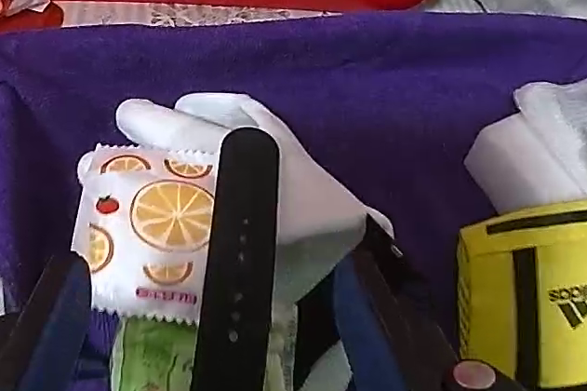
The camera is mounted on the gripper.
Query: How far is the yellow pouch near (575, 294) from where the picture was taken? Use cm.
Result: 19.0 centimetres
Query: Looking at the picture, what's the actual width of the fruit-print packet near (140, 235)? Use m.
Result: 0.043 metres
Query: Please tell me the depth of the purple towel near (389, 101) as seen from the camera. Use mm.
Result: 277 millimetres
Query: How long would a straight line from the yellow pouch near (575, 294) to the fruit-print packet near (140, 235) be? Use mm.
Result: 173 millimetres
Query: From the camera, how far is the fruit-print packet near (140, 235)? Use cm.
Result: 17.4 centimetres
